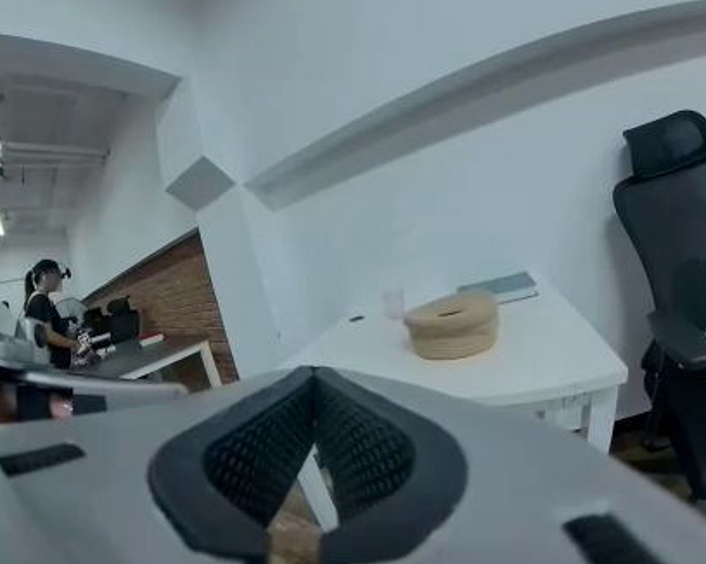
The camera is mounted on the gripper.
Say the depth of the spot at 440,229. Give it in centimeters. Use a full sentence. In this image, the depth of the spot at 440,229 is roughly 95.4 cm.
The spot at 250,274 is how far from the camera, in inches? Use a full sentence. In this image, the depth of the spot at 250,274 is roughly 46.0 in.
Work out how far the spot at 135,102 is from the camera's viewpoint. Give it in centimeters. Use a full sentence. The camera sees the spot at 135,102 at a depth of 153.7 cm.
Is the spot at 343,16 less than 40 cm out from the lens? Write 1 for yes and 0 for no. 0
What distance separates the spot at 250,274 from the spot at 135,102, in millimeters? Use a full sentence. The direct distance between the spot at 250,274 and the spot at 135,102 works out to 2219 mm.
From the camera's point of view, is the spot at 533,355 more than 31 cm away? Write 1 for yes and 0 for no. 1
